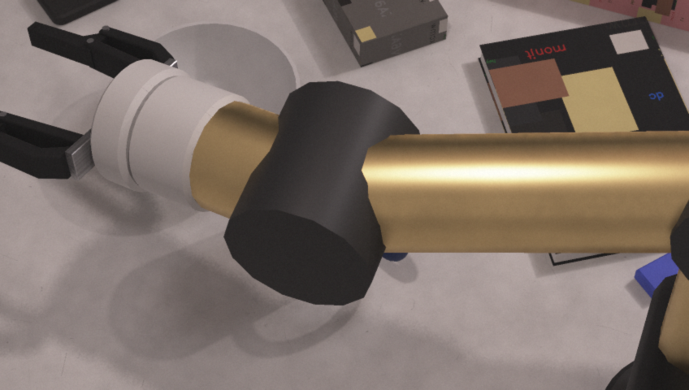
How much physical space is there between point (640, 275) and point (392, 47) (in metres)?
0.28

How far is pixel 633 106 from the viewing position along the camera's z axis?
121.8 cm

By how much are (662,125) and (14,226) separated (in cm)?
49.5

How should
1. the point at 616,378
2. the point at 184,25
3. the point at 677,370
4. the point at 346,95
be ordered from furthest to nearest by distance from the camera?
1. the point at 184,25
2. the point at 616,378
3. the point at 677,370
4. the point at 346,95

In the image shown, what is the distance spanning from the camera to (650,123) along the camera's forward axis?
1.21m

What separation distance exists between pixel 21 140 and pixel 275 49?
1.087ft

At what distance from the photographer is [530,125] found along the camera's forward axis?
1.21 meters

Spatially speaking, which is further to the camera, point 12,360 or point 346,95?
point 12,360

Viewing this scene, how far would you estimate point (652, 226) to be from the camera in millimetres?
814

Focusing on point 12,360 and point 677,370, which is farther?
point 12,360

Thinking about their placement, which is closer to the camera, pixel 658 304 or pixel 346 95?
pixel 346 95

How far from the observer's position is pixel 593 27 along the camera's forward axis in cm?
126.5

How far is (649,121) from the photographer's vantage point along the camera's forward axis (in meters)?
1.21

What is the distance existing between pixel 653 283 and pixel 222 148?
1.302 feet

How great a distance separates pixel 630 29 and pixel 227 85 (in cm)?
32.4

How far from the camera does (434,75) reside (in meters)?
1.26

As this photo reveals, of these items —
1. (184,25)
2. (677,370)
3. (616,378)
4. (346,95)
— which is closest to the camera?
(346,95)

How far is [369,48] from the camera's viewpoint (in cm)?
124.6

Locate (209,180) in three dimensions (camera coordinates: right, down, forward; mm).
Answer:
(-75, -8, 876)

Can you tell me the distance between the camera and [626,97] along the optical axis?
48.14 inches

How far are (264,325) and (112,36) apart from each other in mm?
251

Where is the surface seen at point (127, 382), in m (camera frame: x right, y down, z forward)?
(-0.151, 0.130, 1.097)

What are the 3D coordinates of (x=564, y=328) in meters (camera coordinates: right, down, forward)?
(0.156, 0.095, 1.122)
